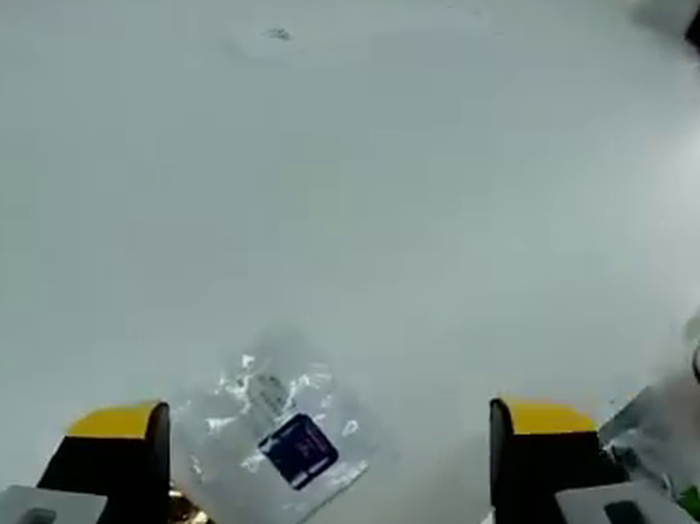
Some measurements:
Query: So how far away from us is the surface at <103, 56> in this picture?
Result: 26.0 centimetres
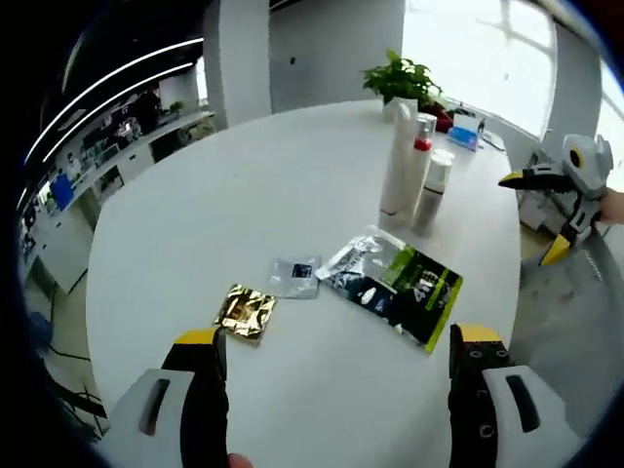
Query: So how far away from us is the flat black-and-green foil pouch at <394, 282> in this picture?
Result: 23.4 centimetres
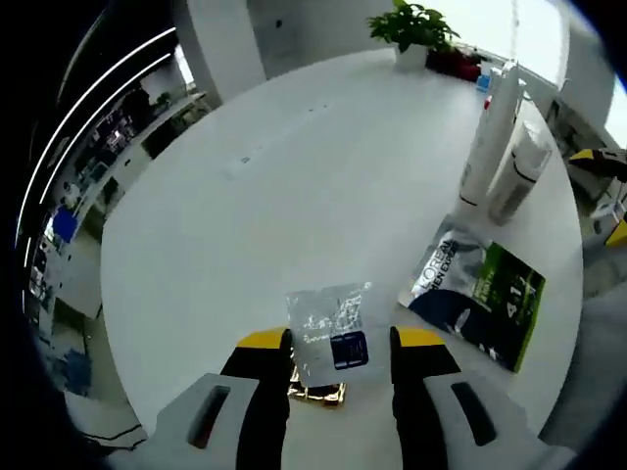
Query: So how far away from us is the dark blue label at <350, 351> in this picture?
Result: 11.6 centimetres
